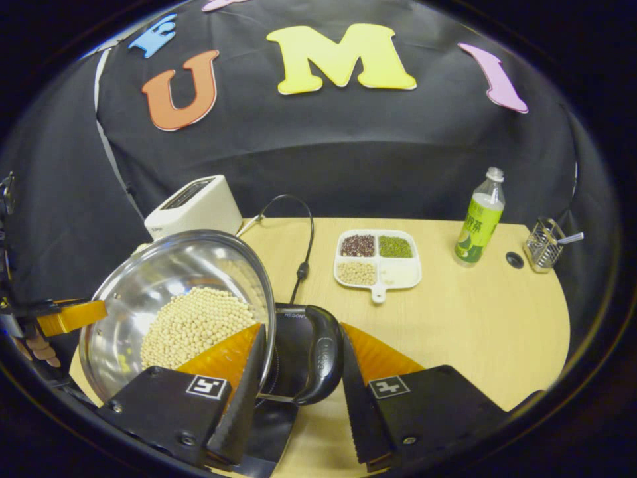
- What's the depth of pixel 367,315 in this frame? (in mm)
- about 308 mm
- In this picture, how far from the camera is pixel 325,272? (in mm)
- about 391 mm
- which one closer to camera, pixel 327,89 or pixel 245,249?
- pixel 245,249
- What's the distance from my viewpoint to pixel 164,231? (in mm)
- about 307 mm
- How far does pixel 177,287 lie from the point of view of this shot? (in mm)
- about 236 mm
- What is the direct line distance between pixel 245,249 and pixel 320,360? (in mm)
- about 133 mm
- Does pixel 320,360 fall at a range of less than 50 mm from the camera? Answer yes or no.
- no
